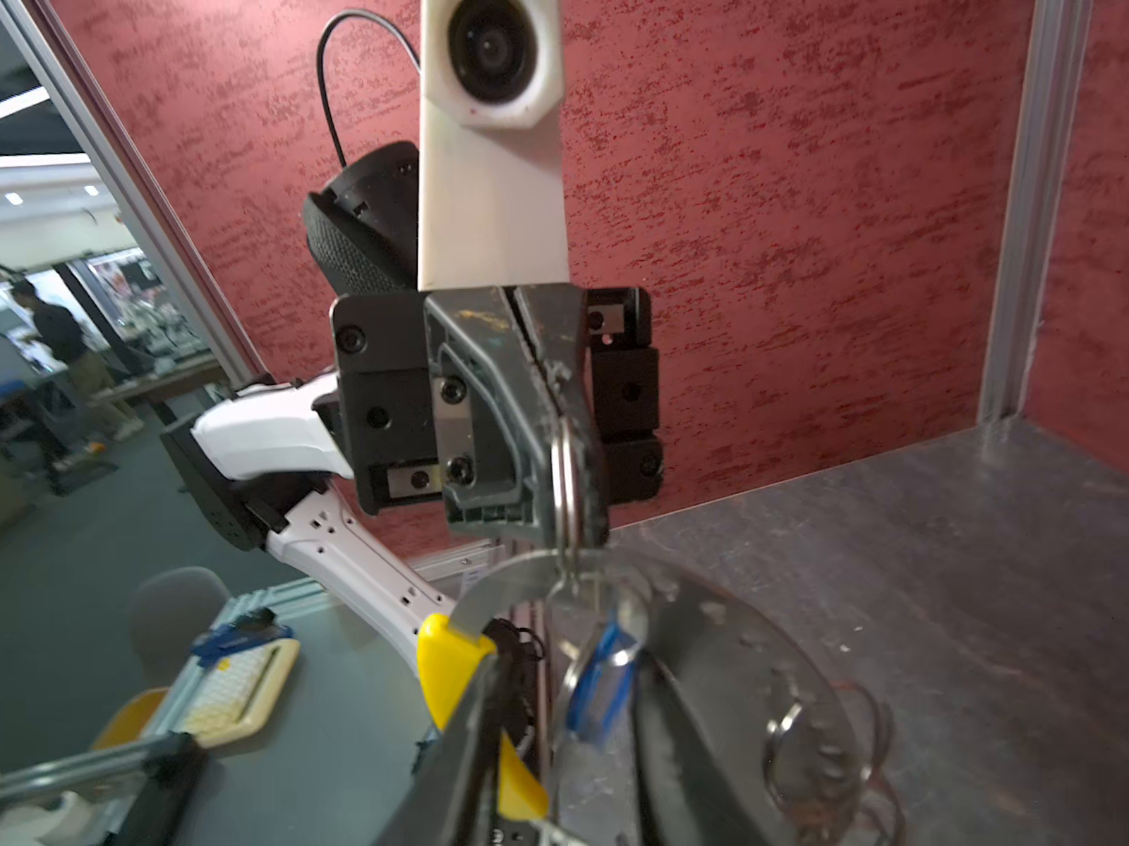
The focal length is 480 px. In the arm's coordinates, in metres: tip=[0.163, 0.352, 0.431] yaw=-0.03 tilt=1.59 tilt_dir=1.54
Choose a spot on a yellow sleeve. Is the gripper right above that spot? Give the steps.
Yellow sleeve: pixel (447, 660)
Where the gripper would land: (554, 682)
Offset right in the picture ≈ -0.019 m
Offset up in the picture ≈ 0.001 m
Picture right, in the arm's axes = (cos(yaw), sin(yaw)) = (cos(-0.03), sin(-0.03)) = (1.000, -0.030)
Picture up, in the arm's axes = (-sin(yaw), cos(yaw)) = (0.030, 1.000)
Move = offset right · picture right + offset up · picture up = -0.019 · (1.000, -0.030) + 0.001 · (0.030, 1.000) = (-0.019, 0.002) m
Target = tip + move = (0.163, 0.352) + (-0.019, 0.002) = (0.144, 0.354) m
Distance to move = √((-0.019)² + 0.002²) = 0.019 m
Lined up (within 0.02 m)? 0.019 < 0.02, so yes
